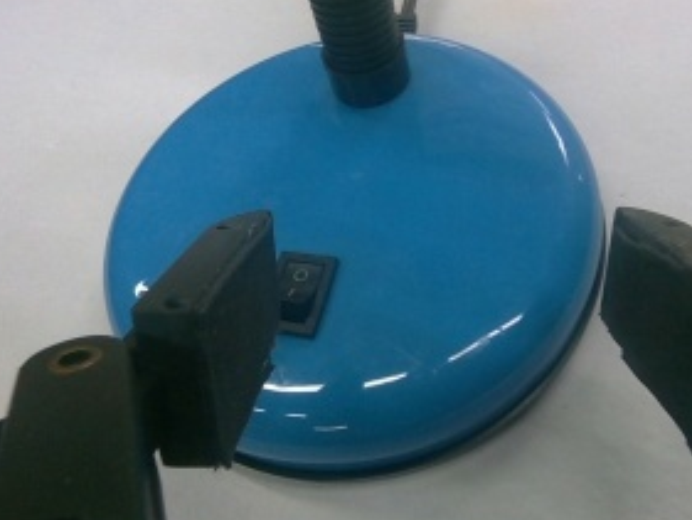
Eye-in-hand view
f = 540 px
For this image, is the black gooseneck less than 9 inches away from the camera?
yes

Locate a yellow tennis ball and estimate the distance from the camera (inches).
not in the image

